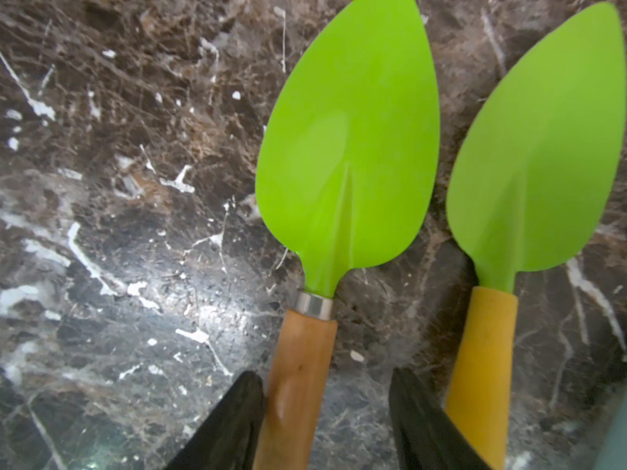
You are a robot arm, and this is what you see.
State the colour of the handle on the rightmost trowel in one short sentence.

The handle is yellow.

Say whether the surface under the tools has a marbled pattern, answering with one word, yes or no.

Yes

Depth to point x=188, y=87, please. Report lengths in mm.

111 mm

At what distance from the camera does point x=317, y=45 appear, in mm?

97 mm

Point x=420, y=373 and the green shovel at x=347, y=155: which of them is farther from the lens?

point x=420, y=373

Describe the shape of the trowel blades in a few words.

Leaf-shaped with a pointed tip.

